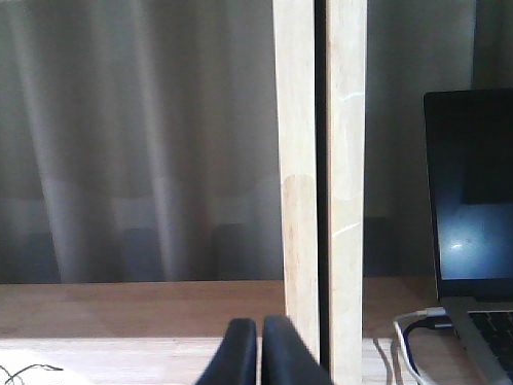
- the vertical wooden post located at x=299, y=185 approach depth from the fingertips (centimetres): 14
